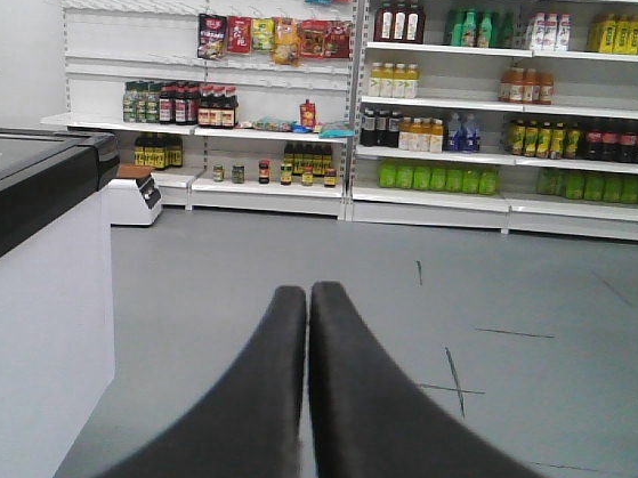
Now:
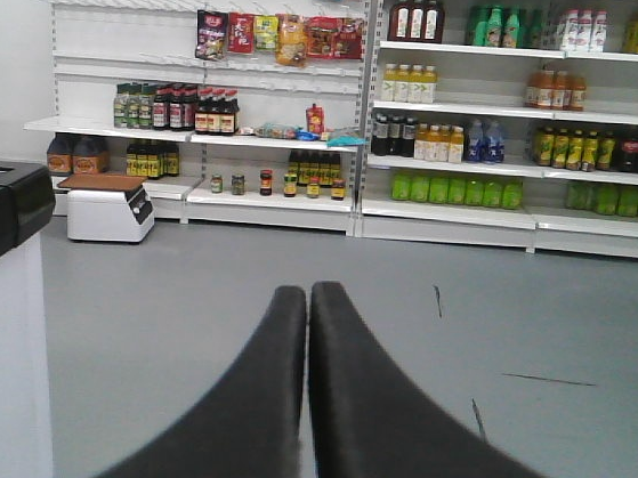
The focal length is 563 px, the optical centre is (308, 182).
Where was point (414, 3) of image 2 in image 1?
[397, 8]
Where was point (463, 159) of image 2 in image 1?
[443, 149]
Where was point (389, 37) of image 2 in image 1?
[375, 38]
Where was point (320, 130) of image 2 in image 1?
[313, 124]
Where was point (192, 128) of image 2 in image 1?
[195, 122]
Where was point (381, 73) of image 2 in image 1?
[368, 71]
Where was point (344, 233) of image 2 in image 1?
[335, 217]
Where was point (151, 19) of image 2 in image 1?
[156, 23]
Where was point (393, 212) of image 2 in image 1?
[380, 198]
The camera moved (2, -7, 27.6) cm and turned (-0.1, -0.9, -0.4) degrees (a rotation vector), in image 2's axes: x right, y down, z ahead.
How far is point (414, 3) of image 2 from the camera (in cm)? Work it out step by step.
Same point in image 1: (397, 8)
Lens distortion: small
Without the rotation = (397, 8) rotated by (0.1, 0.9, 0.4) degrees = (407, 7)
Shift in x = 407 - 414 = -7 px, too small to triangulate
Estimated depth ~ 276.7 cm
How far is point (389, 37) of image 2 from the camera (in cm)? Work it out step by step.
Same point in image 1: (375, 38)
Lens distortion: small
Without the rotation = (375, 38) rotated by (0.1, 0.9, 0.4) degrees = (385, 37)
Shift in x = 385 - 389 = -4 px, too small to triangulate
Estimated depth ~ 286.4 cm
